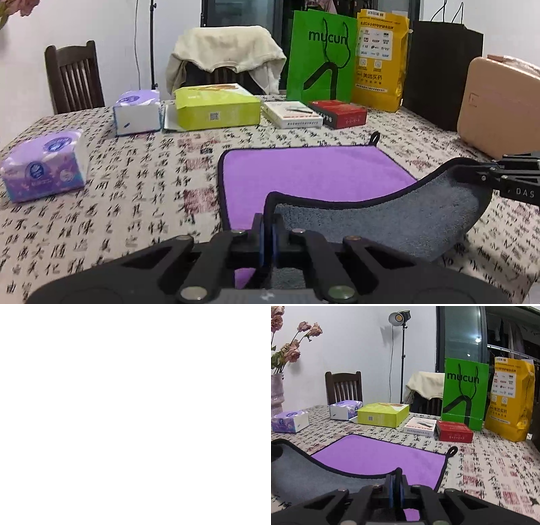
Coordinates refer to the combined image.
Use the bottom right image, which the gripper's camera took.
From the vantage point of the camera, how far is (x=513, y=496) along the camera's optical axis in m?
0.216

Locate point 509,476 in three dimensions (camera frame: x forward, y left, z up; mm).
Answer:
(279, -241, -126)

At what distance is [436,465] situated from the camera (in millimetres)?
314

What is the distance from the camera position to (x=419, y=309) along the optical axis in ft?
5.943

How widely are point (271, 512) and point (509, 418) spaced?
2.353ft

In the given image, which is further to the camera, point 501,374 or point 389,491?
point 501,374

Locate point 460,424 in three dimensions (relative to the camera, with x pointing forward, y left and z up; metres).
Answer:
(0.528, -0.193, -0.026)

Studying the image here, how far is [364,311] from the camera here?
4.323 ft

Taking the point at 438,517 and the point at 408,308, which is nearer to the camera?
the point at 438,517

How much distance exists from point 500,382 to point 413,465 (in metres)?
0.470

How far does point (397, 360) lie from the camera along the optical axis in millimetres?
1861

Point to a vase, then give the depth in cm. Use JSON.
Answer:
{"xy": [271, 398], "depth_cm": 52.7}

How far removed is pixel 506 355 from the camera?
7.940 ft

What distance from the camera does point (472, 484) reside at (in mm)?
258

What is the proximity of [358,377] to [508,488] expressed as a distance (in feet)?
4.546

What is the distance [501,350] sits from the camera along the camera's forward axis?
2331mm

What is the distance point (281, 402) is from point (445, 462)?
29.66 inches

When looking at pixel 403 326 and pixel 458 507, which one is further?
pixel 403 326
